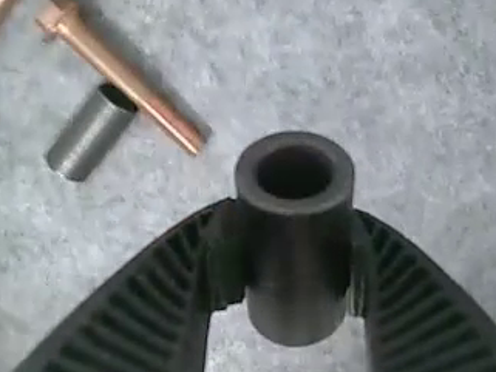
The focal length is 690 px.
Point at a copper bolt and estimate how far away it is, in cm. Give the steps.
Pixel: (61, 19)
Edge pixels: (48, 6), (196, 153)
Span in the image = √((196 - 48)² + (153 - 6)²) = 209 px
True span ≈ 7.2 cm
Distance from the camera = focal length × true span / span in the image = 690 × 7.2 / 209 = 23.8 cm
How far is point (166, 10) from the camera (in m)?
0.254
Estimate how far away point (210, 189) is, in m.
0.264
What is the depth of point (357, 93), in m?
0.253
